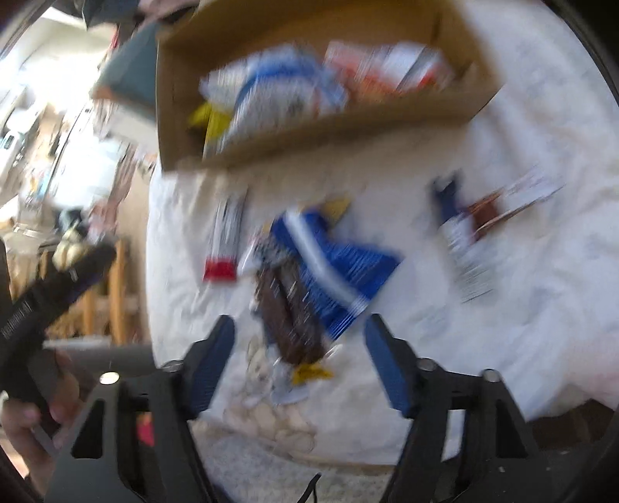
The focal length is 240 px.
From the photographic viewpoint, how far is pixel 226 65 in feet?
0.753

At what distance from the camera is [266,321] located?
0.188 m

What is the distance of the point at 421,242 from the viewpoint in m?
0.156

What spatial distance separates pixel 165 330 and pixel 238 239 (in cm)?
18.1

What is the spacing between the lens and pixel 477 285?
130 millimetres

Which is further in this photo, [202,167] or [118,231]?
[118,231]

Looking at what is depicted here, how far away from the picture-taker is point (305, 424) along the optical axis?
172 millimetres

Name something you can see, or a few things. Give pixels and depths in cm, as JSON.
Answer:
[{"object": "brown bar", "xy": [288, 313], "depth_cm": 18.3}, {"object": "box", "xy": [309, 131], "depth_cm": 16.0}]

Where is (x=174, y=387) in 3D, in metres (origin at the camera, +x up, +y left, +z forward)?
(-0.043, 0.041, 0.062)

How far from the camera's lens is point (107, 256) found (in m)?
0.120

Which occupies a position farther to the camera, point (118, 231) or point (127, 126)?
point (118, 231)

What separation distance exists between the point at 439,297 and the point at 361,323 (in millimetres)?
60

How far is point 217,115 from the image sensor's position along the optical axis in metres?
0.186

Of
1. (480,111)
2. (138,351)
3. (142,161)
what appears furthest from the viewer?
(142,161)

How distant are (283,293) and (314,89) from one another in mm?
161

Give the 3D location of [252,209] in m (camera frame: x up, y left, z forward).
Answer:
(0.048, 0.048, 0.237)

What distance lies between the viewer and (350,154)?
7.58 inches

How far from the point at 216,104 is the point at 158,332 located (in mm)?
306
